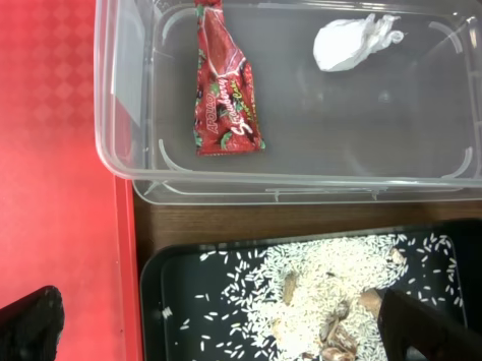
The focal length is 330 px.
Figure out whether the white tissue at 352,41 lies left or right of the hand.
Right.

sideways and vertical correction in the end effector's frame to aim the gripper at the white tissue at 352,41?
Right by 103 mm / up by 65 mm.

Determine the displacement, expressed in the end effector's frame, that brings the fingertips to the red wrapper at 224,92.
Right by 1 mm / up by 26 mm / forward by 202 mm.

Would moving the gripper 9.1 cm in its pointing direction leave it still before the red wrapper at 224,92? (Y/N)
Y.

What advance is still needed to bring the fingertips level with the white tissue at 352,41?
212 mm.

